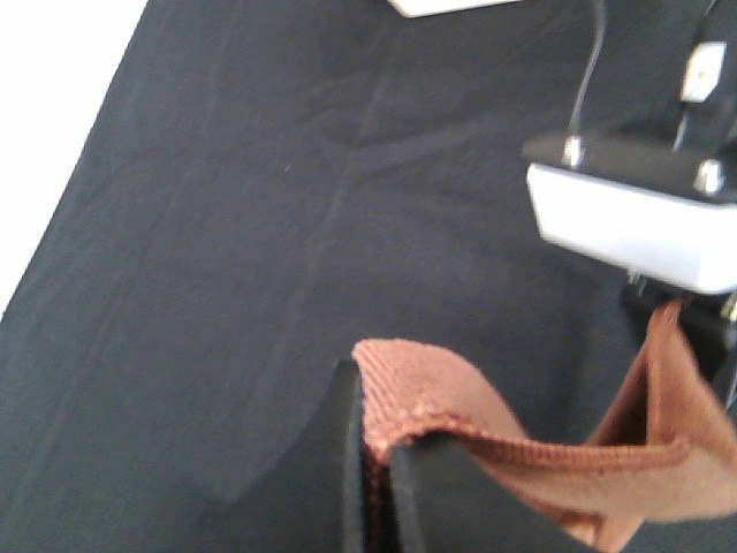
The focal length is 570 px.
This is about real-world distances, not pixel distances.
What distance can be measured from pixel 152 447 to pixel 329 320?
0.956 feet

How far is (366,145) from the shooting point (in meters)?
0.66

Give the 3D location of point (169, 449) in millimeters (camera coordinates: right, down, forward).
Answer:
(-236, 238, 687)

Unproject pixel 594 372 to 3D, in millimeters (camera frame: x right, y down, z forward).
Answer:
(184, 98, 461)

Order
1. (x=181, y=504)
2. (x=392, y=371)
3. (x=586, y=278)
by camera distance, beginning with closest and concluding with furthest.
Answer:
(x=392, y=371) < (x=586, y=278) < (x=181, y=504)

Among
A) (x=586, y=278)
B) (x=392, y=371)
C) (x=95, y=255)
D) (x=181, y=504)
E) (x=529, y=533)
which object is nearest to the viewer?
(x=529, y=533)

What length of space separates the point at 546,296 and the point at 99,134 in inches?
32.69

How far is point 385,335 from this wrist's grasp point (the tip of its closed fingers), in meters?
0.46

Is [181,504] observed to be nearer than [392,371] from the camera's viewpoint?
No

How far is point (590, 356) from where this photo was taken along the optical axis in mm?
467

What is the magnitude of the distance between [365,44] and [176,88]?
35.9 centimetres

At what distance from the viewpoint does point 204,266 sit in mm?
751

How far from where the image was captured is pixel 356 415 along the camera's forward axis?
0.304 ft

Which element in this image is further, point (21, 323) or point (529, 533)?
point (21, 323)

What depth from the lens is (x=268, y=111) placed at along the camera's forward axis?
774 mm

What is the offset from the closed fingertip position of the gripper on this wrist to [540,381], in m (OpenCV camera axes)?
(0.147, 0.078, 0.361)

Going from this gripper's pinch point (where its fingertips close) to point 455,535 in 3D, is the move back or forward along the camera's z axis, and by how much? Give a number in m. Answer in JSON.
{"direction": "back", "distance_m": 0.059}

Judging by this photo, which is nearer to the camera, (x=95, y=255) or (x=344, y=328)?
(x=344, y=328)

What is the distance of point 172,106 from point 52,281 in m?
0.35

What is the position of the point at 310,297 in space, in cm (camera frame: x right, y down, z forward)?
(-6.3, 5.2, 63.9)

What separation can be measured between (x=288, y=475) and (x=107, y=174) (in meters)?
0.97

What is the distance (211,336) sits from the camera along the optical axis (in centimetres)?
70.6

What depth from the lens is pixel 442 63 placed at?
63.8 centimetres

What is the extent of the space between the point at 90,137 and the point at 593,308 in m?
0.90

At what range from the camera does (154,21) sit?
101.3 cm

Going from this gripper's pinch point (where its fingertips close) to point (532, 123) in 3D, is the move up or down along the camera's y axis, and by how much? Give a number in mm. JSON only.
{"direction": "up", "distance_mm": 156}

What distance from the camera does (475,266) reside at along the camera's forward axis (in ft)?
1.78
